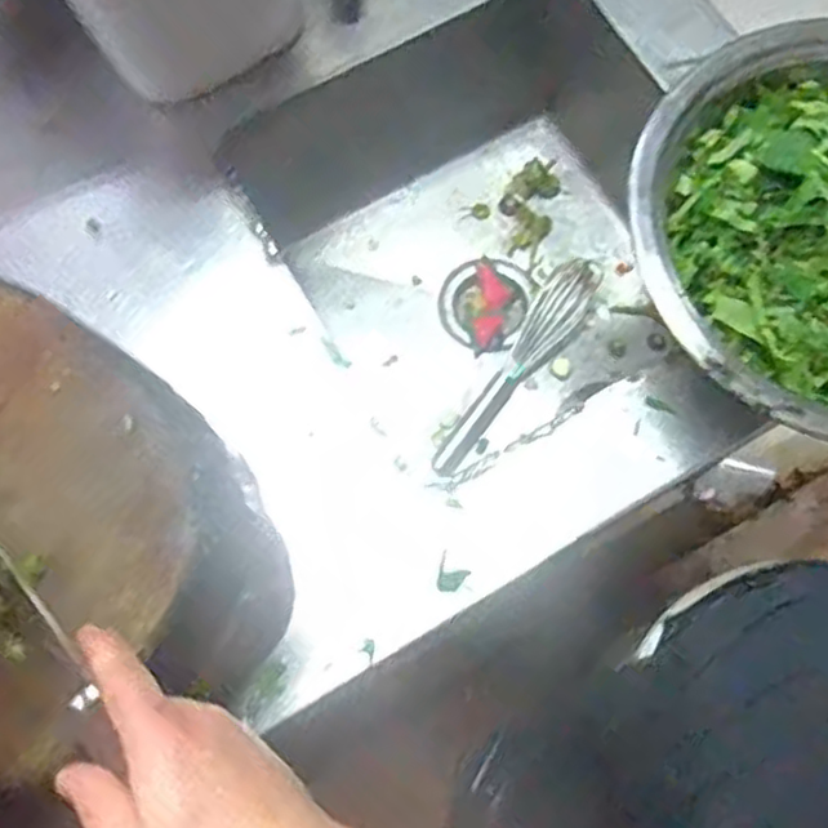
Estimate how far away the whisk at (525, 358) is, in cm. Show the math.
Endpoints: (588, 259), (452, 475)
Real size: about 29.2 cm
Apparent size = sqrt((588 - 452)^2 + (475 - 259)^2) = 255 px
Focal length: about 870 px
Distance from the camera = focal length * real size / apparent size = 870 * 29.2 / 255 = 99.6 cm
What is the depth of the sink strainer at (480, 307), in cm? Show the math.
Endpoints: (506, 260), (461, 345)
Real size: about 11.6 cm
Apparent size = sqrt((506 - 461)^2 + (345 - 260)^2) = 96 px
Distance from the camera = focal length * real size / apparent size = 870 * 11.6 / 96 = 105.1 cm
